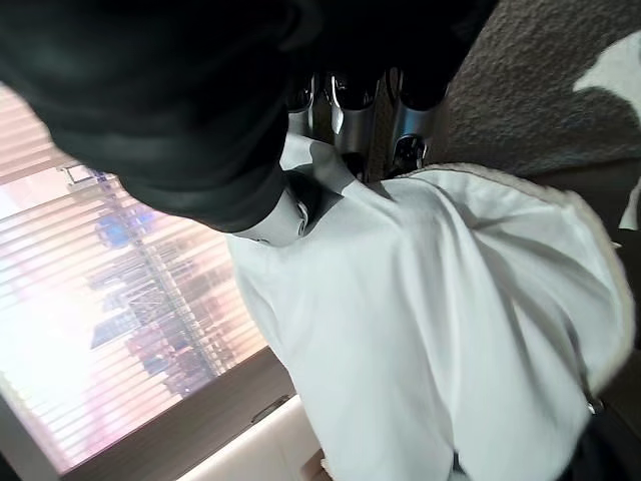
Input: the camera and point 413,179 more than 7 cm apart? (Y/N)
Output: Y
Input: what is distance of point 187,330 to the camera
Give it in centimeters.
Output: It's 115.0 cm away.
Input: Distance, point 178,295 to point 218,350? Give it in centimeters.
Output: Roughly 25.3 cm.
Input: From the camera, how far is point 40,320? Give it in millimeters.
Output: Roughly 976 mm.
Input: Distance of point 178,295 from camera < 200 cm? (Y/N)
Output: Y
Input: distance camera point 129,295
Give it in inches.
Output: 42.9 in from the camera.
